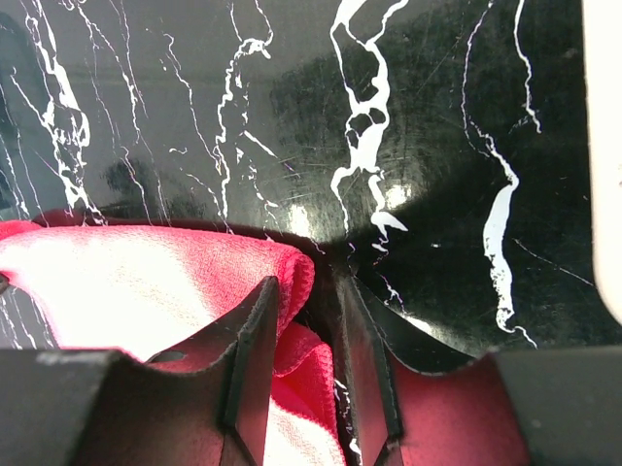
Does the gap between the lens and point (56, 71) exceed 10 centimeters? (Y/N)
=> Y.
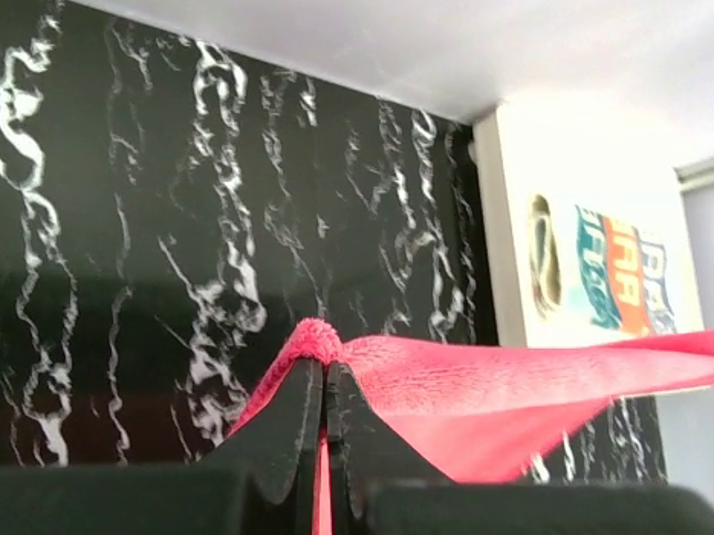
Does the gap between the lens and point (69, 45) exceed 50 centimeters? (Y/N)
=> N.
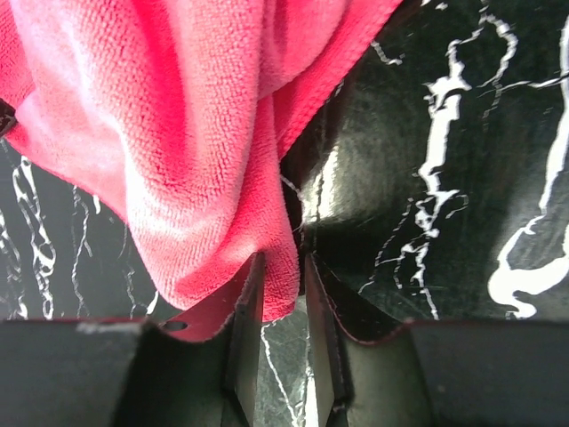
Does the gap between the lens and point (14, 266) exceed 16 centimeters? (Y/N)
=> Y.
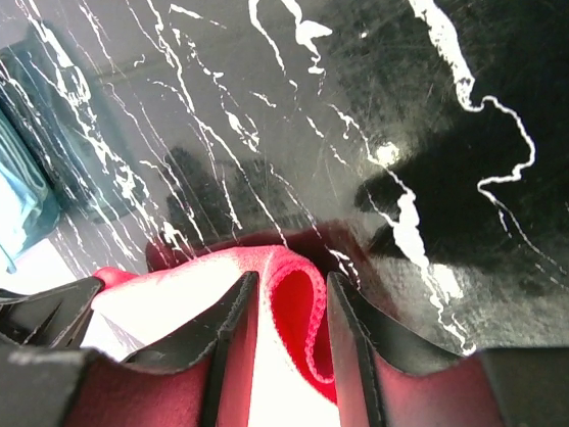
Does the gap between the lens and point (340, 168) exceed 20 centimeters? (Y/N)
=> N.
